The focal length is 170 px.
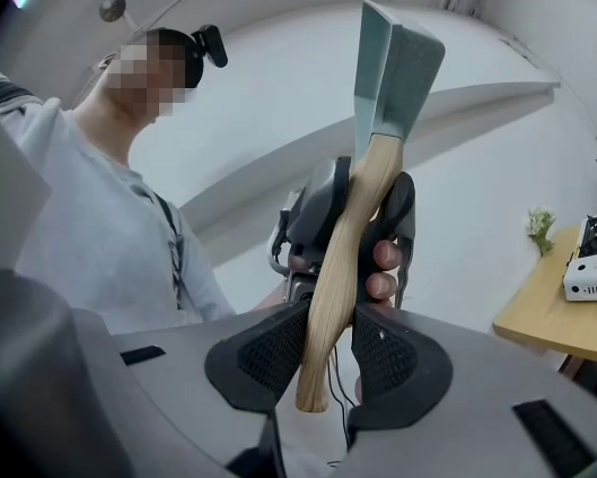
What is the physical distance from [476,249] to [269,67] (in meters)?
1.037

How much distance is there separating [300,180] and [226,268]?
14.94 inches

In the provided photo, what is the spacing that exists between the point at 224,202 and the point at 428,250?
0.637 metres

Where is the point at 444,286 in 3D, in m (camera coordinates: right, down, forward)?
(0.416, 0.153, 0.386)

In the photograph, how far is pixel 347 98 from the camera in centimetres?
37.7

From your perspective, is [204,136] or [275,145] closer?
[275,145]

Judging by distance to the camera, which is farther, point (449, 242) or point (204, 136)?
point (204, 136)

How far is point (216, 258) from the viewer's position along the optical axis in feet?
1.869

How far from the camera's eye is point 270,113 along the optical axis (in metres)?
0.428

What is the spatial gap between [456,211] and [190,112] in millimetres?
1031

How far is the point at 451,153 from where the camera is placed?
16.60 inches

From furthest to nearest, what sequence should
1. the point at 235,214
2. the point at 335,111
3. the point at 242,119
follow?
the point at 235,214
the point at 242,119
the point at 335,111

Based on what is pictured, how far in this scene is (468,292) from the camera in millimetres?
360

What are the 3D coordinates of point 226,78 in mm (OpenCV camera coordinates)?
(-333, -650, 518)

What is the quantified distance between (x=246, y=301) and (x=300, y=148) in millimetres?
482

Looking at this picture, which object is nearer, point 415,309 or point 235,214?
point 415,309

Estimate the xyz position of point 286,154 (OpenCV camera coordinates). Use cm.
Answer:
(-3.8, -22.4, 42.2)

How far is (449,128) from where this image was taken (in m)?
0.431

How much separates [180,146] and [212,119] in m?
0.147

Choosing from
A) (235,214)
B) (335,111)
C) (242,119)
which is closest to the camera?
(335,111)

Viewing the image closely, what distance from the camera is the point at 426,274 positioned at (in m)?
0.403

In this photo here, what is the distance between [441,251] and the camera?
398 mm

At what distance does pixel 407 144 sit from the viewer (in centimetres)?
46.5
